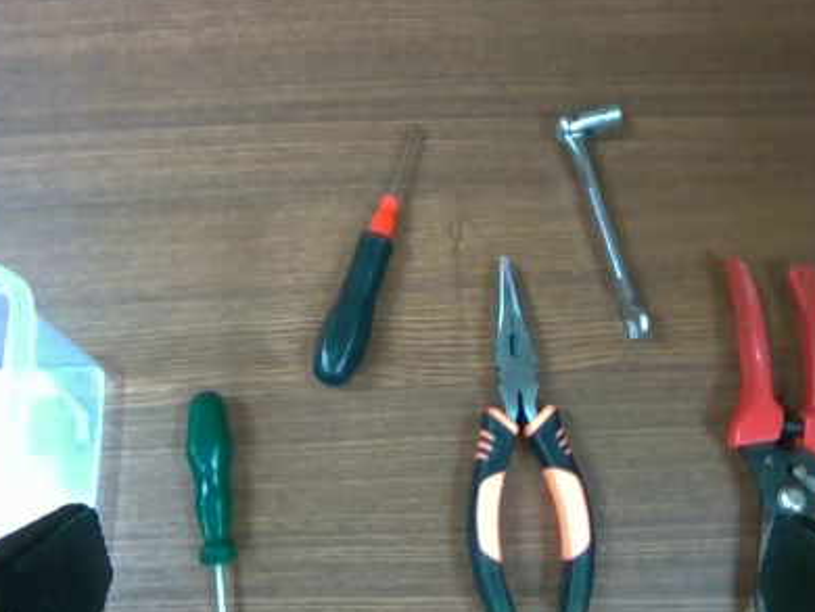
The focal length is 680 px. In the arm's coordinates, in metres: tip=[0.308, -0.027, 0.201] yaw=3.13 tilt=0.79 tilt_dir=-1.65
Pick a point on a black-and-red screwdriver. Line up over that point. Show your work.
Black-and-red screwdriver: pixel (347, 326)
Going straight down, the gripper lands at: (401, 548)
Offset right in the image ~ -0.027 m
Offset up in the image ~ 0.096 m
Image right, in the arm's axes = (cos(yaw), sin(yaw)) = (cos(3.13), sin(3.13)) = (-1.000, 0.012)
Image up, in the arm's axes = (-sin(yaw), cos(yaw)) = (-0.012, -1.000)
Move = offset right * image right + offset up * image up = -0.027 * (-1.000, 0.012) + 0.096 * (-0.012, -1.000) = (0.026, -0.096) m
Goal = tip + move = (0.308, -0.027) + (0.026, -0.096) = (0.334, -0.123) m
Distance to move = sqrt(0.026**2 + (-0.096)**2) = 0.099 m
Lined up before the move (within 0.02 m)? 0.099 >= 0.02, so no
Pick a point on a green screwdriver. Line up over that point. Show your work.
Green screwdriver: pixel (210, 420)
Going straight down, the gripper lands at: (401, 548)
Offset right in the image ~ -0.085 m
Offset up in the image ~ 0.052 m
Image right, in the arm's axes = (cos(yaw), sin(yaw)) = (cos(3.13), sin(3.13)) = (-1.000, 0.012)
Image up, in the arm's axes = (-sin(yaw), cos(yaw)) = (-0.012, -1.000)
Move = offset right * image right + offset up * image up = -0.085 * (-1.000, 0.012) + 0.052 * (-0.012, -1.000) = (0.084, -0.053) m
Goal = tip + move = (0.308, -0.027) + (0.084, -0.053) = (0.392, -0.080) m
Distance to move = sqrt(0.084**2 + (-0.053)**2) = 0.099 m
Lined up before the move (within 0.02 m)? 0.099 >= 0.02, so no
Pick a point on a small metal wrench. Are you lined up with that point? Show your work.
Small metal wrench: pixel (579, 126)
Going straight down, the gripper lands at: (401, 548)
Offset right in the image ~ 0.091 m
Offset up in the image ~ 0.212 m
Image right, in the arm's axes = (cos(yaw), sin(yaw)) = (cos(3.13), sin(3.13)) = (-1.000, 0.012)
Image up, in the arm's axes = (-sin(yaw), cos(yaw)) = (-0.012, -1.000)
Move = offset right * image right + offset up * image up = 0.091 * (-1.000, 0.012) + 0.212 * (-0.012, -1.000) = (-0.094, -0.211) m
Goal = tip + move = (0.308, -0.027) + (-0.094, -0.211) = (0.214, -0.238) m
Distance to move = sqrt((-0.094)**2 + (-0.211)**2) = 0.231 m
Lined up (within 0.02 m)? 0.231 >= 0.02, so no
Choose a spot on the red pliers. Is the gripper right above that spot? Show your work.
Red pliers: pixel (788, 443)
Going straight down, the gripper lands at: (401, 548)
Offset right in the image ~ 0.176 m
Offset up in the image ~ 0.046 m
Image right, in the arm's axes = (cos(yaw), sin(yaw)) = (cos(3.13), sin(3.13)) = (-1.000, 0.012)
Image up, in the arm's axes = (-sin(yaw), cos(yaw)) = (-0.012, -1.000)
Move = offset right * image right + offset up * image up = 0.176 * (-1.000, 0.012) + 0.046 * (-0.012, -1.000) = (-0.177, -0.044) m
Goal = tip + move = (0.308, -0.027) + (-0.177, -0.044) = (0.131, -0.071) m
Distance to move = sqrt((-0.177)**2 + (-0.044)**2) = 0.182 m
Lined up (within 0.02 m)? 0.182 >= 0.02, so no
